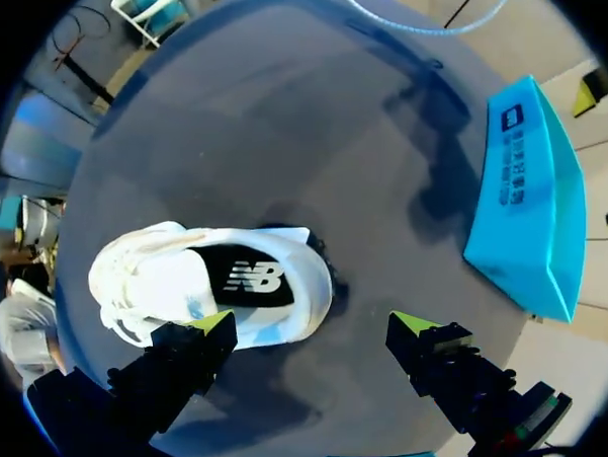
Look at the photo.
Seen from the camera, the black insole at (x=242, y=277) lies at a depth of 18.1 cm.
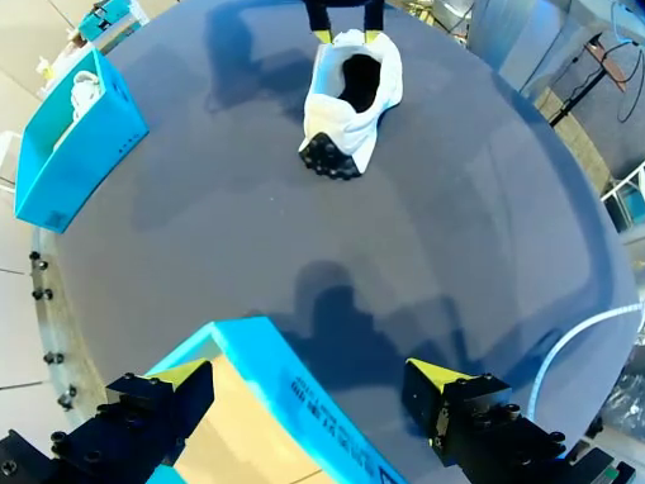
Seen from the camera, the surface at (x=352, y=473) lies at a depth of 16.6 cm.
